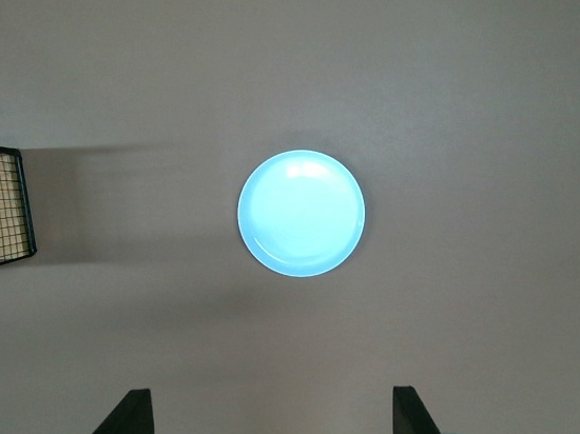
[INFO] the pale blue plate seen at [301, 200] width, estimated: 18.5 centimetres
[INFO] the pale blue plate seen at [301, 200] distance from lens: 60.5 centimetres
